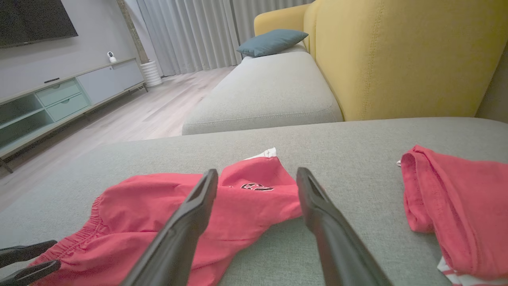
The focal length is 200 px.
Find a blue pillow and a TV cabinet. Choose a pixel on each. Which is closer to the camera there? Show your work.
Blue pillow: pixel (272, 42), depth ≈ 151.3 cm
TV cabinet: pixel (59, 99), depth ≈ 180.4 cm
Compare the depths: 151.3 < 180.4
Answer: blue pillow
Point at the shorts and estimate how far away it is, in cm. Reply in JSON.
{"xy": [159, 214], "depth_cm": 21.2}
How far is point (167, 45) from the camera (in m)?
3.565
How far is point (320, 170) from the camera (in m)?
0.288
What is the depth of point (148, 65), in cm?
300.9
